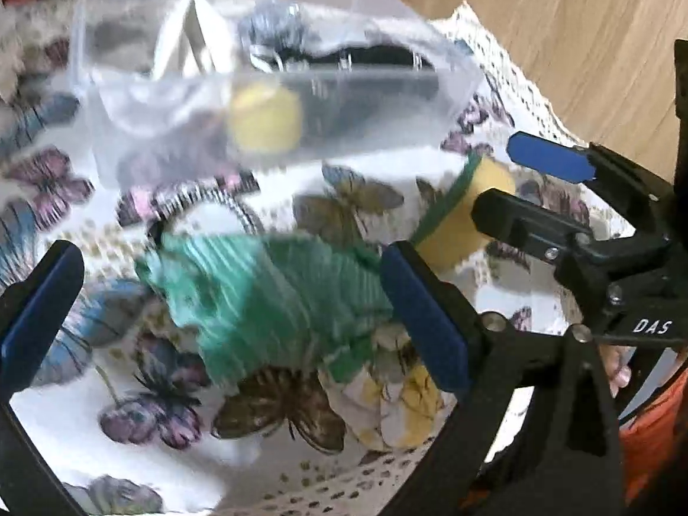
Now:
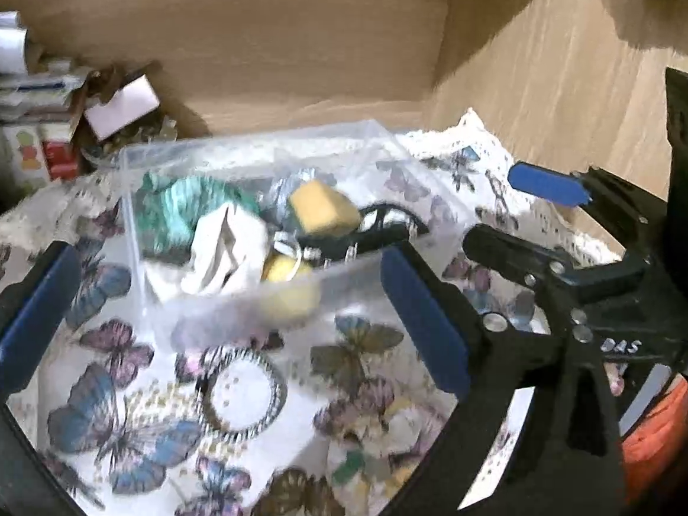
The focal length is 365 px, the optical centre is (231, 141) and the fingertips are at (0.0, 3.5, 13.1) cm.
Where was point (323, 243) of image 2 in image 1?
[309, 56]
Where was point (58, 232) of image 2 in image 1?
[2, 56]
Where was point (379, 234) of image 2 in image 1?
[375, 51]
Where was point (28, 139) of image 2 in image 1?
out of view
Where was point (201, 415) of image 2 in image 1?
[147, 268]
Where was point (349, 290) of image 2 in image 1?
[338, 139]
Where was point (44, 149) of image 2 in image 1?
out of view
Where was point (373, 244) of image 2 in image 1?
[369, 59]
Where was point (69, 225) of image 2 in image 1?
[16, 52]
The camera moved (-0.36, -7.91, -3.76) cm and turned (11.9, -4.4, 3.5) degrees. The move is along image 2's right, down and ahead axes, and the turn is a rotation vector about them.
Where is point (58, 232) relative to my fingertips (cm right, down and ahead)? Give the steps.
Same point in image 1: (2, 56)
Lens distortion: too large to triangulate
Estimated depth ≈ 26.8 cm
Right of the camera ≈ -14.2 cm
Down from the camera ≈ 7.5 cm
Offset = (right, down, depth) − fingertips = (-14.2, 7.5, 26.8) − (0.0, 3.5, 13.1) = (-14.2, 4.0, 13.7) cm
Would the fingertips close on that exact spot? no
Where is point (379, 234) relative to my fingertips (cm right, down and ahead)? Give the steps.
Same point in image 1: (375, 51)
Lens distortion: too large to triangulate
Estimated depth ≈ 22.9 cm
Right of the camera ≈ 10.1 cm
Down from the camera ≈ 6.3 cm
Offset = (right, down, depth) − fingertips = (10.1, 6.3, 22.9) − (0.0, 3.5, 13.1) = (10.1, 2.8, 9.8) cm
Would the fingertips close on that exact spot? no
